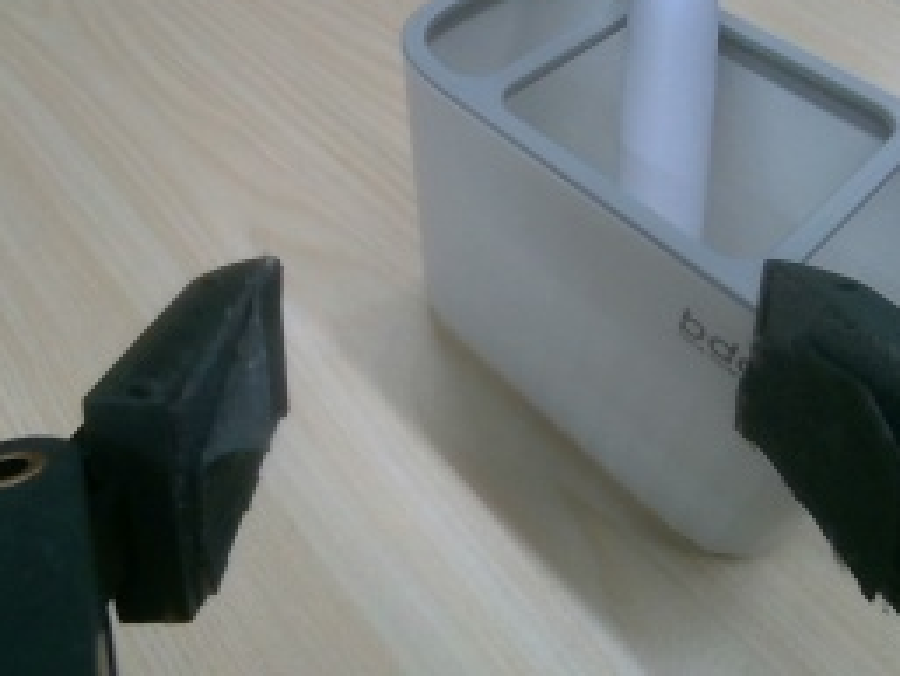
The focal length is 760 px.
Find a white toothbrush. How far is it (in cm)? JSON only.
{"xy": [674, 5], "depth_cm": 18.3}
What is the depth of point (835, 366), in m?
0.08
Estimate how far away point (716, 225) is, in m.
0.22
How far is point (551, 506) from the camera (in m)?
0.23
